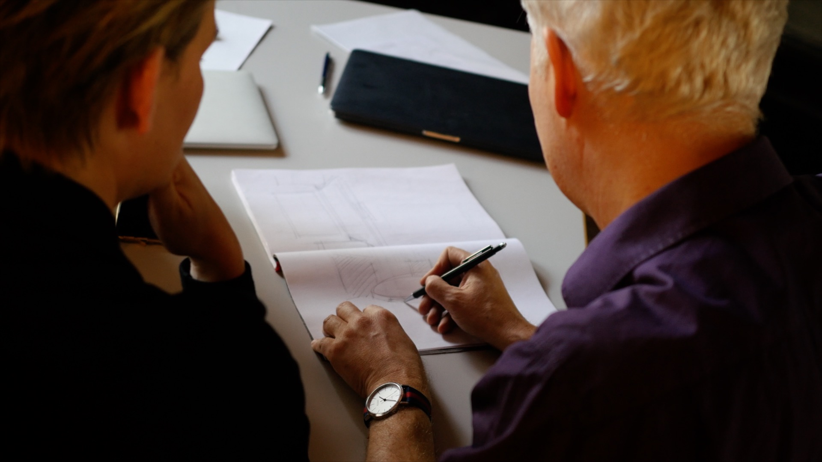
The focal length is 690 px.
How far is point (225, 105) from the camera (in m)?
1.319
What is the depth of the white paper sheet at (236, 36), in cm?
160.8
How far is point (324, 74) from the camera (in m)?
1.553
